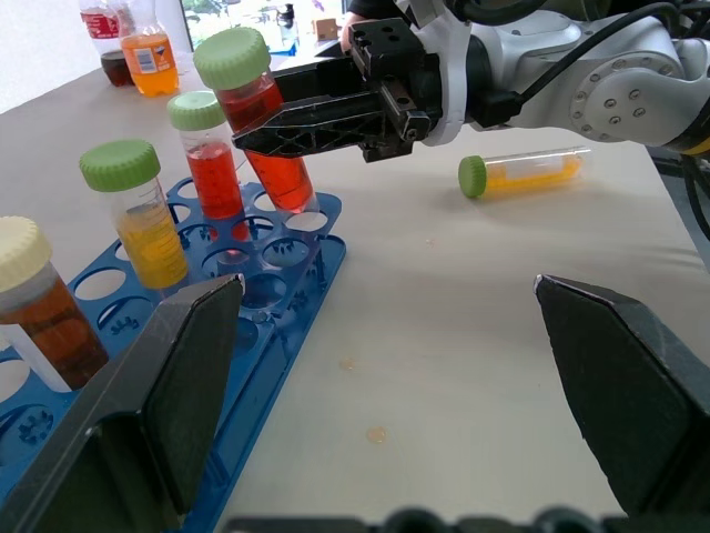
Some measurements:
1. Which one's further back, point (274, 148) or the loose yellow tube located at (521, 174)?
loose yellow tube located at (521, 174)
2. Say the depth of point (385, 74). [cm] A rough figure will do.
22
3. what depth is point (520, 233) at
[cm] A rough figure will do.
34
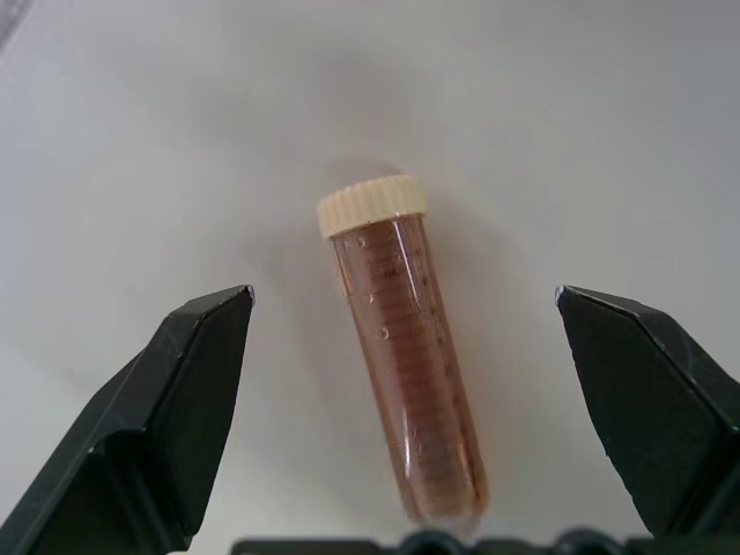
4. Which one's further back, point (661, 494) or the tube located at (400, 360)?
tube located at (400, 360)
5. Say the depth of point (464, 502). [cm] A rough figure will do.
13
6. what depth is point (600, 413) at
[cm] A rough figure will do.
9
